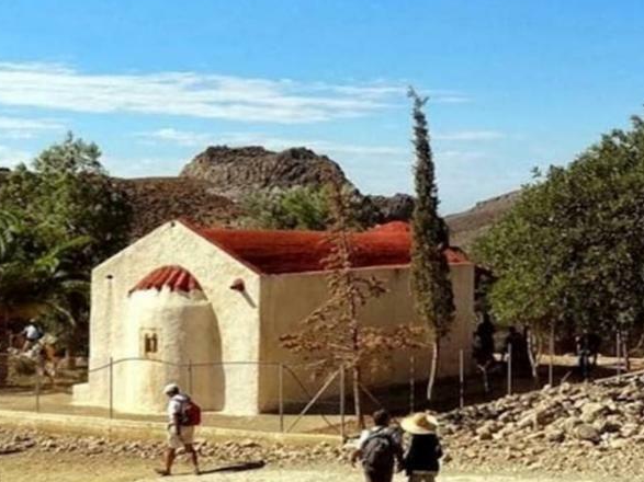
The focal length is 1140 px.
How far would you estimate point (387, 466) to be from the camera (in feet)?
44.8

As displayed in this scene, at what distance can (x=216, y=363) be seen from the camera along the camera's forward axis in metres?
22.7

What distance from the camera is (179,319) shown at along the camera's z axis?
2269cm

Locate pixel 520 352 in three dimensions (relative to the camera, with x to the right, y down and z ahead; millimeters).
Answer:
(5041, 2837, 28746)

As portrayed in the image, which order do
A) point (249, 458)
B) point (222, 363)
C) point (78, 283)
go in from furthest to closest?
1. point (78, 283)
2. point (222, 363)
3. point (249, 458)

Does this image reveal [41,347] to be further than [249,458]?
Yes

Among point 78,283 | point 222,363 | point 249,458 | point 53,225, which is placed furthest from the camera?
point 53,225

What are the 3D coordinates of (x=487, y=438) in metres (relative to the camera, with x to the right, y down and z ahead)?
(2.81, 3.36, 19.28)

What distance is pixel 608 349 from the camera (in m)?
36.7

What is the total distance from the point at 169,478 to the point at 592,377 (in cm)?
1358

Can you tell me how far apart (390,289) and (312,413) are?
4.25 metres

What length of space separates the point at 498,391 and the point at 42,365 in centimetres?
1133

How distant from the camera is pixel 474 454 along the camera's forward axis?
18223 millimetres

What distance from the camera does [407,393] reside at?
24444mm

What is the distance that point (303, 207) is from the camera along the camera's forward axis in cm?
4058

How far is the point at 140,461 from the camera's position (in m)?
19.7

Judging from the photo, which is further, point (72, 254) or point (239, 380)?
point (72, 254)

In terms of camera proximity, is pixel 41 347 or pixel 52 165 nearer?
pixel 41 347

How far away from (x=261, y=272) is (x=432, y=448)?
29.5ft

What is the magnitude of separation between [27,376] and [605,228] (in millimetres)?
16045

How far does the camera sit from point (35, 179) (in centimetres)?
4285

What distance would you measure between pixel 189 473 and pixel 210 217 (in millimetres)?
51868

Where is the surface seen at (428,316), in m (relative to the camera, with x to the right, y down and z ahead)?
(2.11, 1.49, 22.58)
